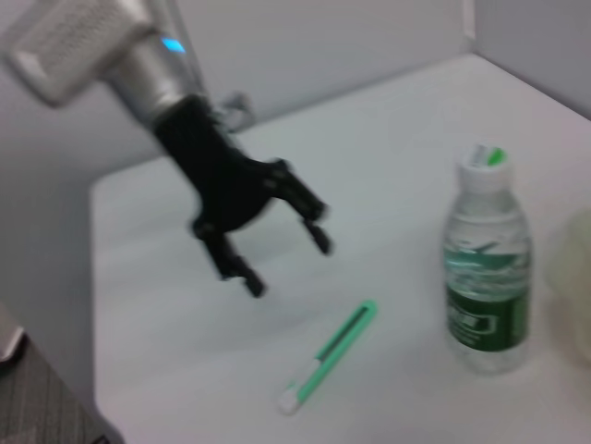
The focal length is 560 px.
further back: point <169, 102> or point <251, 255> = point <251, 255>
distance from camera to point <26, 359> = 160.4 cm
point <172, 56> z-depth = 38.5 cm
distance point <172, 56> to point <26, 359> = 148.9 cm
